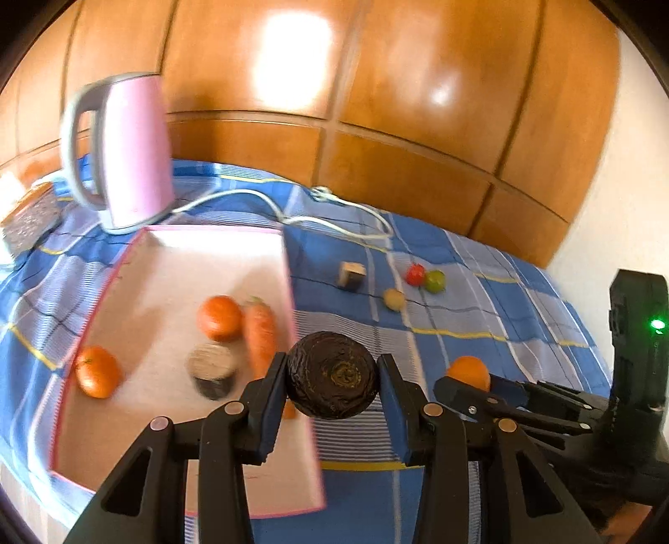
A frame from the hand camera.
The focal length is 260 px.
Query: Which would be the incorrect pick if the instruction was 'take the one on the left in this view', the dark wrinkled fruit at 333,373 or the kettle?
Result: the dark wrinkled fruit
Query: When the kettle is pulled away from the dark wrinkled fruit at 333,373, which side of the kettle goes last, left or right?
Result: right
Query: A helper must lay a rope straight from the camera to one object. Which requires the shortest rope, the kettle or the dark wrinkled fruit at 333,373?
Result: the dark wrinkled fruit
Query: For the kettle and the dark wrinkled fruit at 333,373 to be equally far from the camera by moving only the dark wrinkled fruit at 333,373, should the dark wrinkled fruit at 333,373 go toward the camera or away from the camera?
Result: away from the camera
